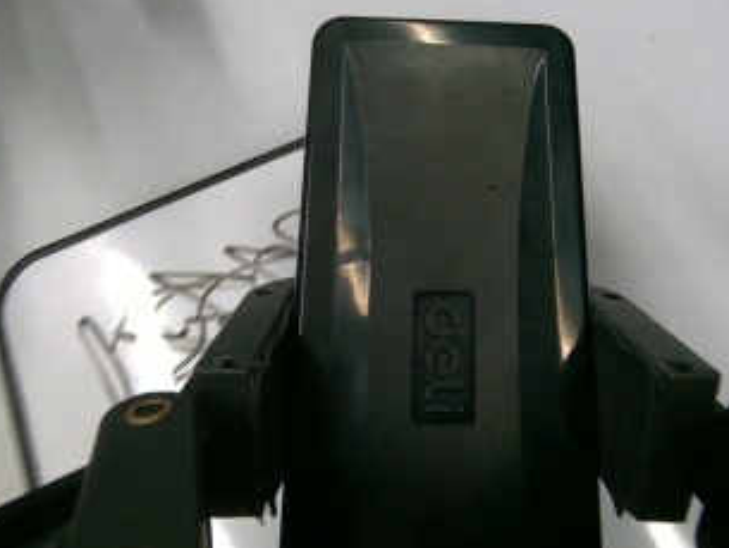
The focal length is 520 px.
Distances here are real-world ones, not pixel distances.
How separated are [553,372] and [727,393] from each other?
0.102 m

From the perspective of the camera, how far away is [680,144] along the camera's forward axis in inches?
6.47

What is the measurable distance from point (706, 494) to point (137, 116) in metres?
0.188

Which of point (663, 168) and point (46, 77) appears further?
point (46, 77)

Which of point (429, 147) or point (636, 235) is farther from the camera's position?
point (636, 235)

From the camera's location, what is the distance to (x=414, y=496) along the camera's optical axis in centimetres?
7.0

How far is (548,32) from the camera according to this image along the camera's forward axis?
0.084 m

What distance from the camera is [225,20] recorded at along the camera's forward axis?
0.192 metres

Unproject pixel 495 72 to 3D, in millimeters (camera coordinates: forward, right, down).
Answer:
(82, 21, -32)

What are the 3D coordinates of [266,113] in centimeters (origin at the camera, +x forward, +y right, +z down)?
(17.8, -3.3, -5.4)

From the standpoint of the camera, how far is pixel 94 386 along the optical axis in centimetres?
14.9

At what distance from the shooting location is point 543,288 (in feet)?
0.246

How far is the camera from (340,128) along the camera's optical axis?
3.23 inches

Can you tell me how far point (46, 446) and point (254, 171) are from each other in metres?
0.099

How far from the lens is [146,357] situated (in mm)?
150

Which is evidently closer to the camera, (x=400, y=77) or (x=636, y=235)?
(x=400, y=77)

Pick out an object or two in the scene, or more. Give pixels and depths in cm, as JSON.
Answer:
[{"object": "eraser", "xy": [440, 206], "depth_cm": 7.8}, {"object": "scribble", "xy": [204, 302], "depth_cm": 15.4}]

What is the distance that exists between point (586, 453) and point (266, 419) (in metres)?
0.044
